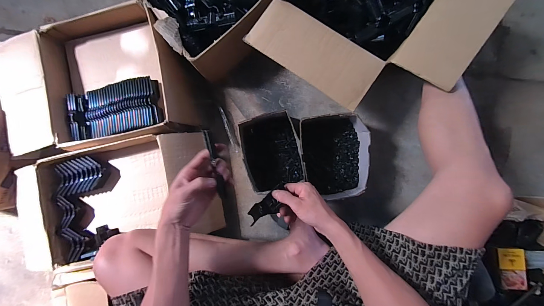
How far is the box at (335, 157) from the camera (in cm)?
62.9
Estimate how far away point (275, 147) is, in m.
0.606
